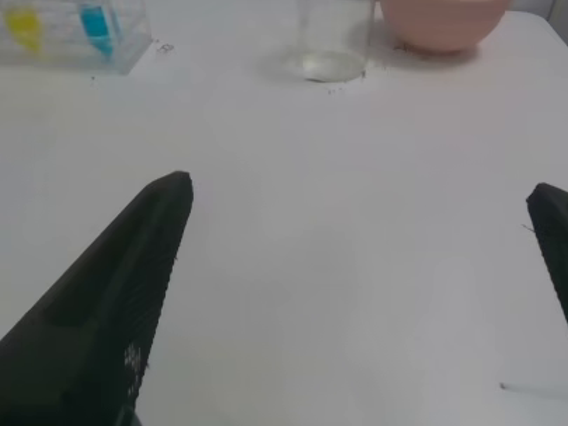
**Question:** Compute the depth of the surface at (143, 208) in camera coordinates. (Unit: inches) A rough figure will do.
**Answer:** 4 inches

**Question:** I need to know if the surface at (424, 308) is closer than 20 inches to the camera.
**Answer:** Yes

**Question:** Check the photo: how much farther is the surface at (209, 41) than the surface at (450, 398) in inches? A rough figure will do.
**Answer:** 12 inches

